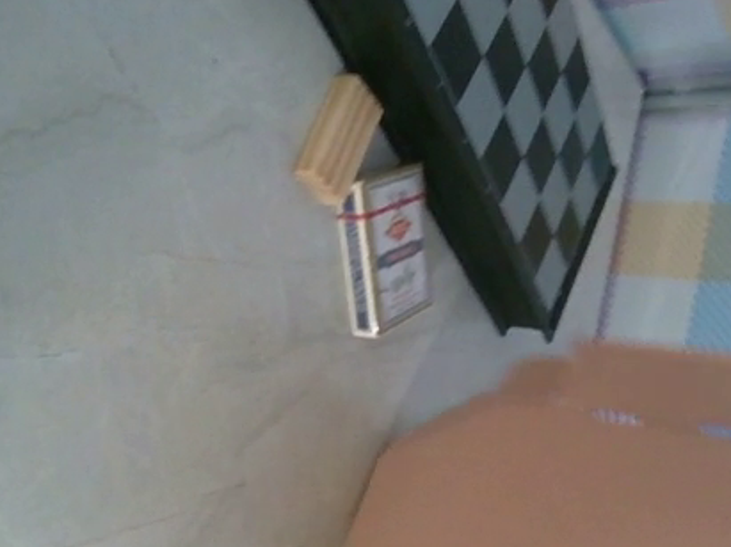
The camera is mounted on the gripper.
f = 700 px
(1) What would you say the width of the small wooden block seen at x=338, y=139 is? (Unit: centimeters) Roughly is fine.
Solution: 3
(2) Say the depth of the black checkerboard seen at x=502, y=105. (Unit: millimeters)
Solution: 424
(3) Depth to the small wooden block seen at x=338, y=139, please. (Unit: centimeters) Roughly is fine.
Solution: 35
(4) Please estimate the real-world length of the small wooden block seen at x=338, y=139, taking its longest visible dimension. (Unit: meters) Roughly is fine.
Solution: 0.06
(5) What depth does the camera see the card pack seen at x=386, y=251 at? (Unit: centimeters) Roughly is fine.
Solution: 39
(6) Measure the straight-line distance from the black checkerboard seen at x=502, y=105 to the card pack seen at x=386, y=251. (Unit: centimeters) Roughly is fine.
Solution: 12
